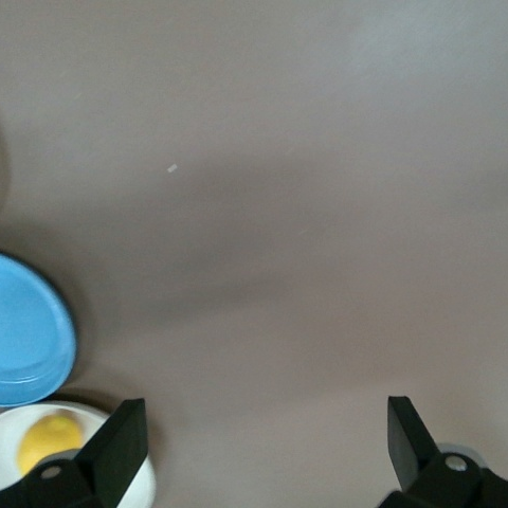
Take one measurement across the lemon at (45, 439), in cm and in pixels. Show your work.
True span ≈ 7.7 cm
Opposite edges: (17, 453), (77, 424)
Span in pixels = √((77 − 17)² + (453 − 424)²) = 67 px
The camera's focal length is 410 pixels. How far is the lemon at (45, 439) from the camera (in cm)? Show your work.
Depth = focal length × true span / span in pixels = 410 × 7.7 / 67 = 47.1 cm
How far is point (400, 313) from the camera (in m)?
0.46
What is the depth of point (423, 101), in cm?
38.3
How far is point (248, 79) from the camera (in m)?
0.38
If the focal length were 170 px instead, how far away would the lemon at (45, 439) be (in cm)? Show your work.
Depth = focal length × true span / span in pixels = 170 × 7.7 / 67 = 19.5 cm
